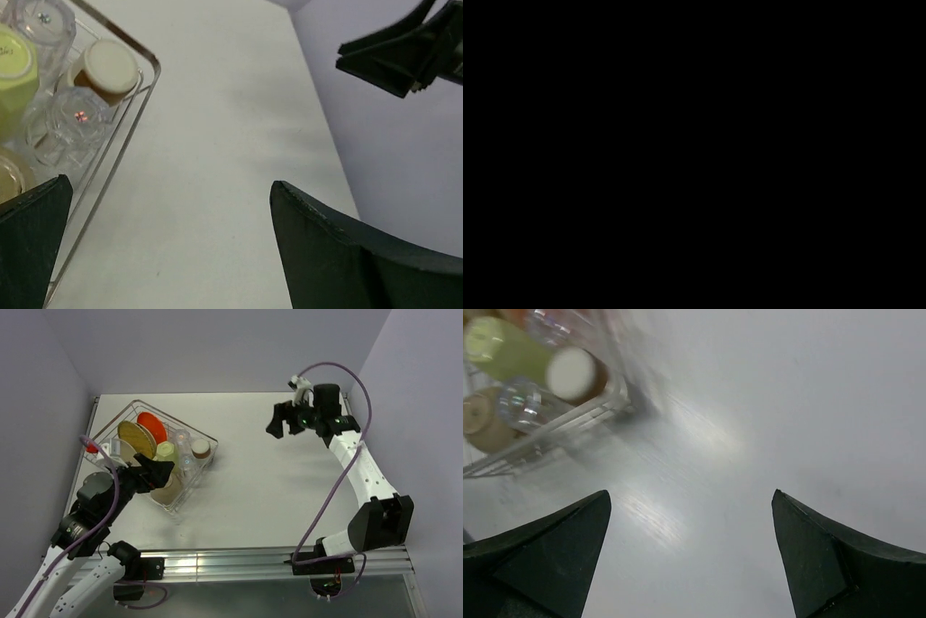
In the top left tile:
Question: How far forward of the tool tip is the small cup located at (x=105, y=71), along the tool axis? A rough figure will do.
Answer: 21 cm

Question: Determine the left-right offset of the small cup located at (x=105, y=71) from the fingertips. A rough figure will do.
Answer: left by 8 cm

